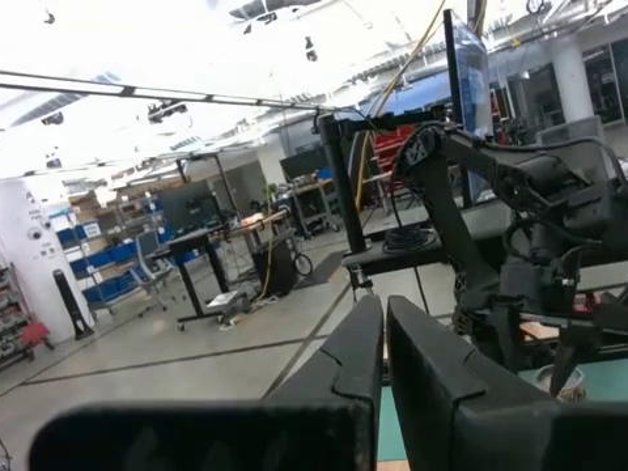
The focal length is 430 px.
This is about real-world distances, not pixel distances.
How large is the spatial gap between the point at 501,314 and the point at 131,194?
5.818 m

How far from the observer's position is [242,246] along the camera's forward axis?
18.205 feet

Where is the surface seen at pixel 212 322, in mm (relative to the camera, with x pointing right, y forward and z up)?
(-1089, 4674, -945)

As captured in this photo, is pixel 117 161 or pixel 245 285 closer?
pixel 245 285

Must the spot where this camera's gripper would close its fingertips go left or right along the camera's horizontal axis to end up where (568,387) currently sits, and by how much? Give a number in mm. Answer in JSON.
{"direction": "right", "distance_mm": 325}

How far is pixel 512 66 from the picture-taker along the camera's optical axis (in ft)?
15.577

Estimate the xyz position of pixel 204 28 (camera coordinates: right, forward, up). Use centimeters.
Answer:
(-113.0, 450.6, 216.1)

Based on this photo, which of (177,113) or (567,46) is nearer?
(567,46)

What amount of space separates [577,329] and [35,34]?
428.3cm

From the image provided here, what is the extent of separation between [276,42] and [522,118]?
3067 mm

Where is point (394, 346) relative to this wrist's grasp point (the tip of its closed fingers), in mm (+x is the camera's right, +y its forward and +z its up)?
(-1, -19, -3)

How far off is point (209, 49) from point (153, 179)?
6.148ft

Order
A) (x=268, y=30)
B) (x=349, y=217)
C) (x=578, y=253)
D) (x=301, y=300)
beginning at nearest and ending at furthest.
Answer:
(x=578, y=253), (x=349, y=217), (x=301, y=300), (x=268, y=30)

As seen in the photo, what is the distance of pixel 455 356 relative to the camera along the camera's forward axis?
70 mm

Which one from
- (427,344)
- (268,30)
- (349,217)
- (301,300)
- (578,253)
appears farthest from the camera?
(268,30)

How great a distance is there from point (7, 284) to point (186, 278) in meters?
2.274

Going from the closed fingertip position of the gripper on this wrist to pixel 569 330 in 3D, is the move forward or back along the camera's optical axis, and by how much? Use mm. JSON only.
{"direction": "forward", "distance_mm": 307}

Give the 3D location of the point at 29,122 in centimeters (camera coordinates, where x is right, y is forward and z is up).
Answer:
(-326.7, 510.3, 130.2)

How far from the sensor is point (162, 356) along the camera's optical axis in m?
4.107

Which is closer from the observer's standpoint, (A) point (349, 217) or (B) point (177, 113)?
(A) point (349, 217)

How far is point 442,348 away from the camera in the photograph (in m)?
0.074

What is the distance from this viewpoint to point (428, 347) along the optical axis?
0.074 m

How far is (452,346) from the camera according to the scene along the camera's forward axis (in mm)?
74

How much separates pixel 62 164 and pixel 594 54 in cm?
644.8

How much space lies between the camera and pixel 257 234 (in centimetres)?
526.7

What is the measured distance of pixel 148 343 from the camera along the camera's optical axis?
15.260 ft

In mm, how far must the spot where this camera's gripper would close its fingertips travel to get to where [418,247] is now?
999
